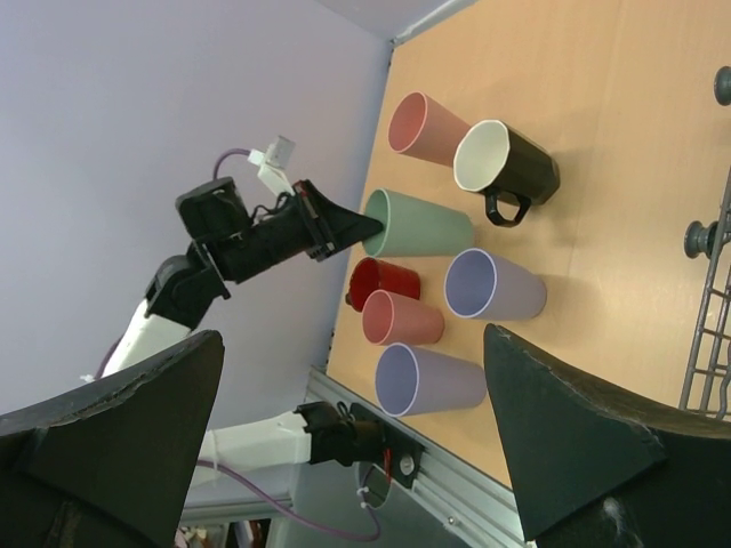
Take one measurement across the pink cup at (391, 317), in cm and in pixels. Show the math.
Actual size ≈ 11.6 cm
Opposite edges: (362, 317), (442, 317)
Size in pixels = 442 - 362 = 80 px
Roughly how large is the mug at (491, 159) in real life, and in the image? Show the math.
Actual size ≈ 11.5 cm
Opposite edges: (466, 134), (534, 203)
Size in pixels = √((534 - 466)² + (203 - 134)²) = 97 px
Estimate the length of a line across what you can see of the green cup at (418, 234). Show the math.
Actual size ≈ 7.1 cm
Opposite edges: (418, 199), (418, 255)
Size in pixels = 255 - 199 = 56 px
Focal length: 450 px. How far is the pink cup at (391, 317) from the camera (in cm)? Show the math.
Distance from the camera = focal length × actual size / size in pixels = 450 × 11.6 / 80 = 65.2 cm
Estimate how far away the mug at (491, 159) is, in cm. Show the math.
Distance from the camera = focal length × actual size / size in pixels = 450 × 11.5 / 97 = 53.4 cm
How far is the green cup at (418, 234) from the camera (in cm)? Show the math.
Distance from the camera = focal length × actual size / size in pixels = 450 × 7.1 / 56 = 57.1 cm
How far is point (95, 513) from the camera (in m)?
0.082
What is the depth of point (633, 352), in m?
0.439
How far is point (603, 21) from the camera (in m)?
0.534
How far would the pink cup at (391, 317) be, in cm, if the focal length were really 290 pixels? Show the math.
Distance from the camera = focal length × actual size / size in pixels = 290 × 11.6 / 80 = 42.0 cm
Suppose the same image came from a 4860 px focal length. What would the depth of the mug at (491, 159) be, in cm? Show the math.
Distance from the camera = focal length × actual size / size in pixels = 4860 × 11.5 / 97 = 576.2 cm
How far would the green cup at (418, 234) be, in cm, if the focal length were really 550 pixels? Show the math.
Distance from the camera = focal length × actual size / size in pixels = 550 × 7.1 / 56 = 69.7 cm
